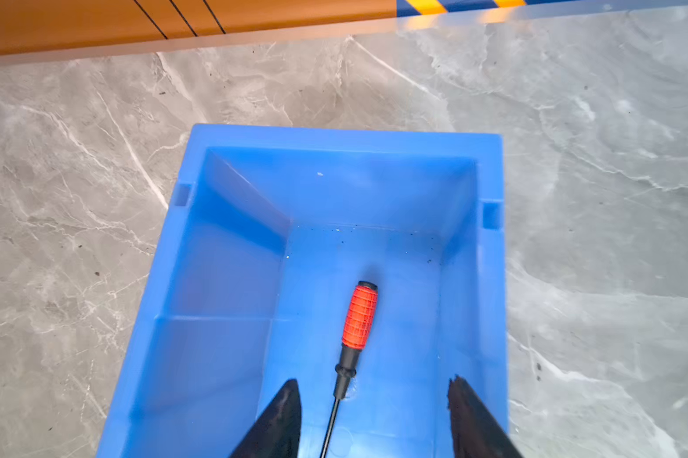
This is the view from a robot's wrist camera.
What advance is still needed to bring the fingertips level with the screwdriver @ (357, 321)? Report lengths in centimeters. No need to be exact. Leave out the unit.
10

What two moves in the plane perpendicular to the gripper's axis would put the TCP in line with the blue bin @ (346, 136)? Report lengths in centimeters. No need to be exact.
1 to the left; 6 up

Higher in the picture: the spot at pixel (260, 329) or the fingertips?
The spot at pixel (260, 329).

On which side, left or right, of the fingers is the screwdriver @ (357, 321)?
left

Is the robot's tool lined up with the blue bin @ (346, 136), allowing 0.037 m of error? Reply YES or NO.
NO.

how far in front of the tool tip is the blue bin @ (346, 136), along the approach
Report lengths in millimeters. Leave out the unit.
85

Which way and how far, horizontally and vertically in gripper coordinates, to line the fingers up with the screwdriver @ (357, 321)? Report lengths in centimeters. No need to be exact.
1 to the left; 6 down

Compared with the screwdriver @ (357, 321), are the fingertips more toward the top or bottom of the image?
Bottom.

